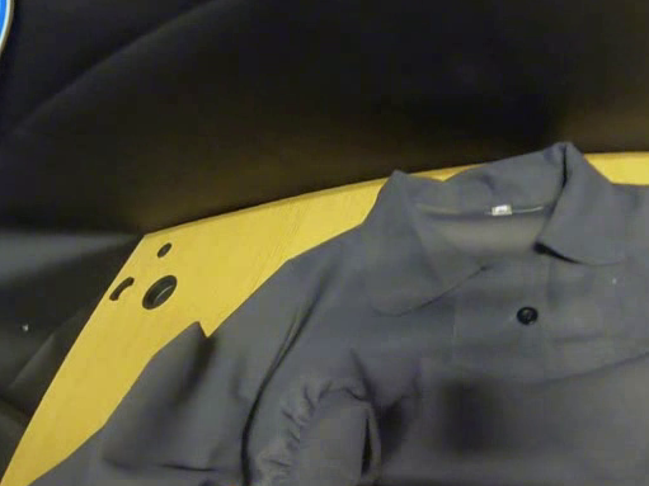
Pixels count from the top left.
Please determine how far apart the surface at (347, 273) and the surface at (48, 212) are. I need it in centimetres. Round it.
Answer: 44 cm
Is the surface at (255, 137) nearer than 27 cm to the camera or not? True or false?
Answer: false
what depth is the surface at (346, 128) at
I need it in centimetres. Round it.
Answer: 35 cm
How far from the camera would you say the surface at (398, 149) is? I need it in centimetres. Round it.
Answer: 37 cm
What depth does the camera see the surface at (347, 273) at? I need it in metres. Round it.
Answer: 0.34 m
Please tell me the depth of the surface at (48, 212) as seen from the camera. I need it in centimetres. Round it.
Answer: 49 cm
